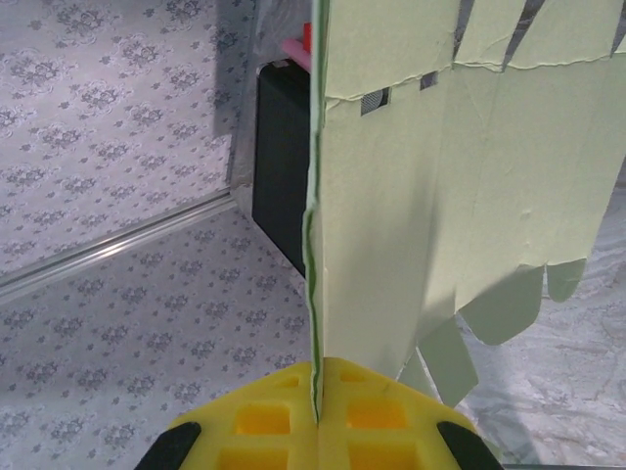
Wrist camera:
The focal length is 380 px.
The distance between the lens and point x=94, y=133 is 59.2 cm.
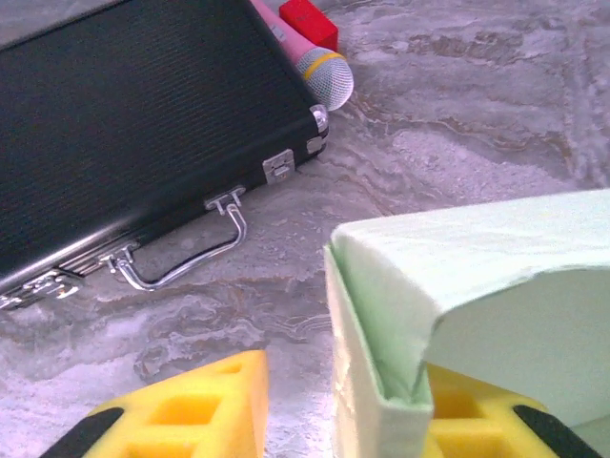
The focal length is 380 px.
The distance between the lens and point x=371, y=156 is 34.9 cm.
